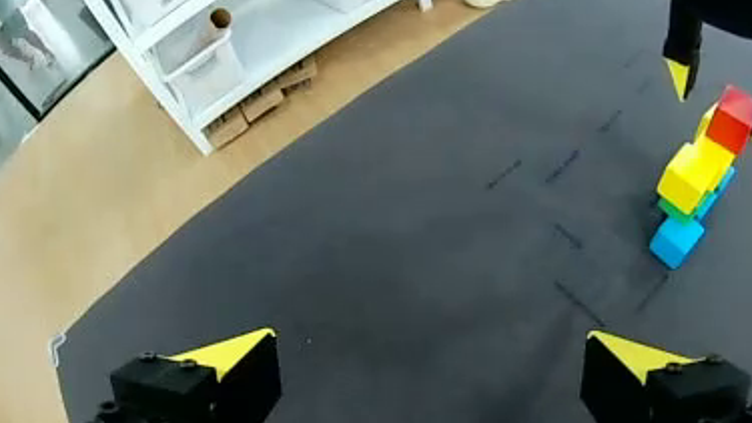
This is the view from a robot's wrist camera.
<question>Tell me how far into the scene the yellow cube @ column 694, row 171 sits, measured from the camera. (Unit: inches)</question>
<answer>I'd estimate 9.4 in.</answer>
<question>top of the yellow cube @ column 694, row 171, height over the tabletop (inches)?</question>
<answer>It reaches 3.5 in.</answer>
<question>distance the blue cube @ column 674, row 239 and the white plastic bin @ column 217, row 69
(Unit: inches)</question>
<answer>My estimate is 58.3 in.</answer>
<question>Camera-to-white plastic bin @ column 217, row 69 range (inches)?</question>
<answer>52.4 in from the camera.</answer>
